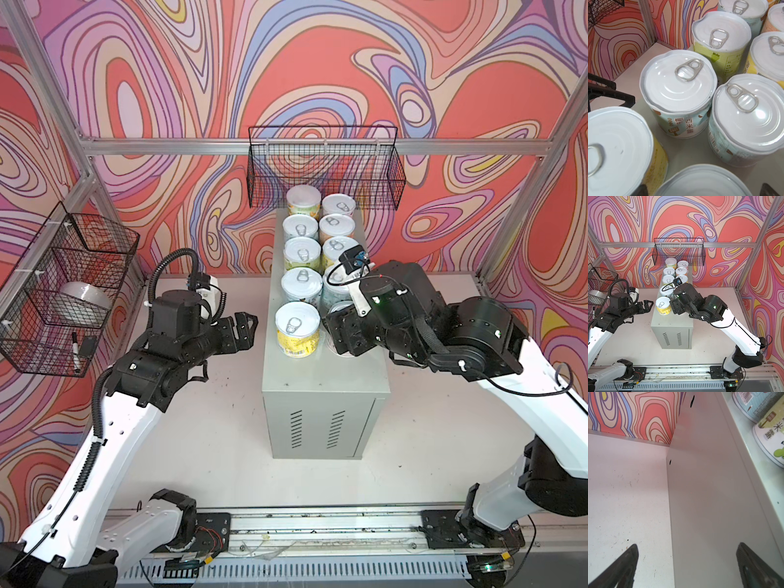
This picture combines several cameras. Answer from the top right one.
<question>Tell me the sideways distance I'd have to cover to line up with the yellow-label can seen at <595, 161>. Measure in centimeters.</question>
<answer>Left 7.6 cm.</answer>
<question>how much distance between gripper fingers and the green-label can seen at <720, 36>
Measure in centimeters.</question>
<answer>16.1 cm.</answer>
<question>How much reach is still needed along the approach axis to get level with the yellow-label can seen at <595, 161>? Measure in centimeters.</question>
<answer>1.3 cm.</answer>
